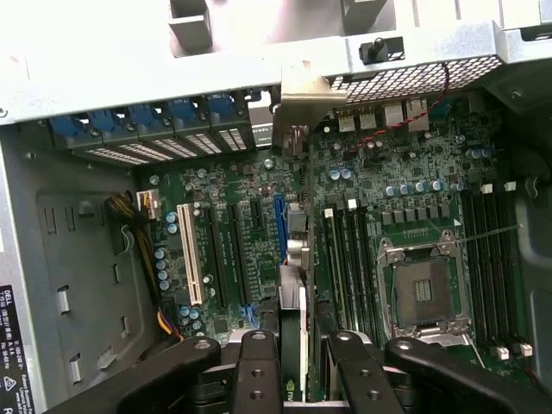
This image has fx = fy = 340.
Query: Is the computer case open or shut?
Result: The computer case is open, with its inside parts showing.
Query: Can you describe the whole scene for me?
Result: The view looks down into a desktop computer with its insides exposed, showing a green circuit board with slots, chips and a processor socket. Black gripper fingers reach in from the bottom edge, holding or hovering over something near the middle of the board. Coloured cables run along the left side, and a row of blue clips sits near the top left.
Query: From where this photo was taken, how far away is the motherboard near [216, 180]? Round it.
Result: 0.30 meters.
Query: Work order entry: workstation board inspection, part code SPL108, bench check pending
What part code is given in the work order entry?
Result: SPL108
Query: which is nearer, pixel [126, 355] or pixel [268, 144]
Result: Pixel [126, 355].
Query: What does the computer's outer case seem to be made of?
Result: Grey metal
